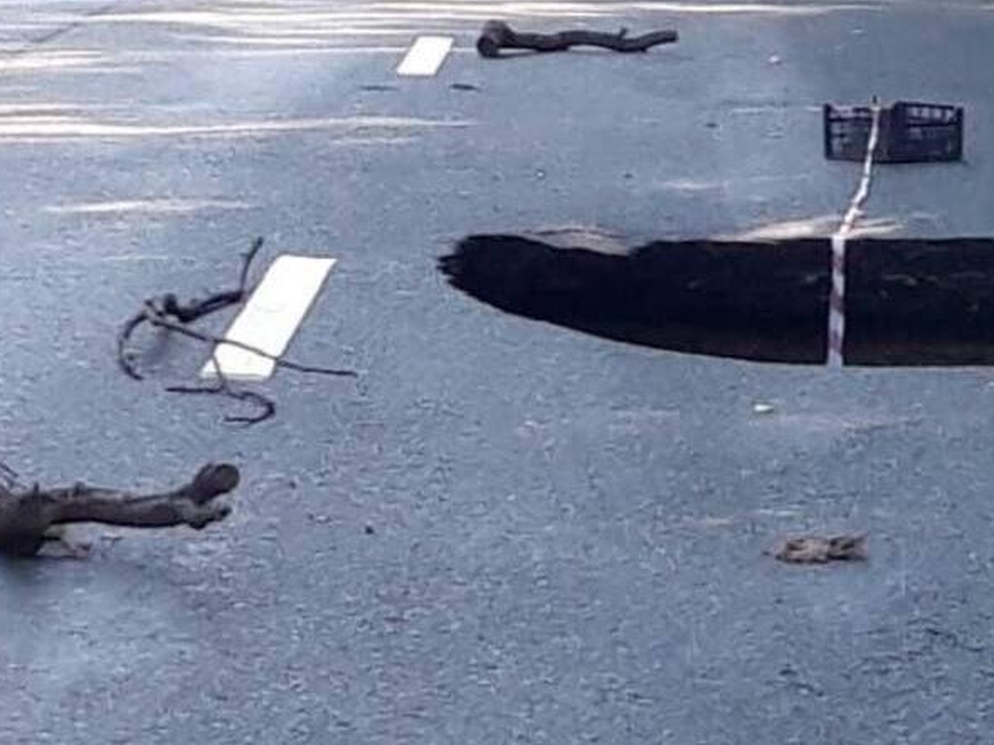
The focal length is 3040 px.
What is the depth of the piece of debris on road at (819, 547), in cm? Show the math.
Opposite edges: (772, 553), (867, 549)
Real size ≈ 17.8 cm
Size in pixels = √((867 − 772)² + (553 − 549)²) = 95 px
Distance from the camera = focal length × real size ÷ size in pixels = 3040 × 17.8 ÷ 95 = 569.6 cm
